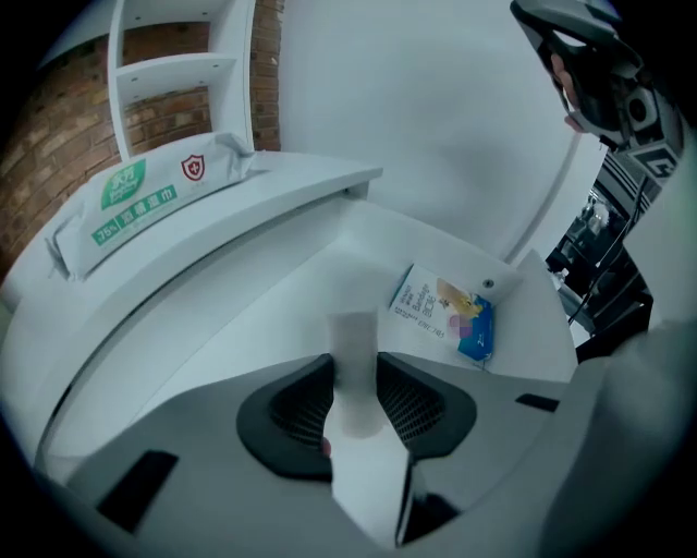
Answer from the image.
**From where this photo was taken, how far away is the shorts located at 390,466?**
No shorts in view.

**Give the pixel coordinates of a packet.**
444,314

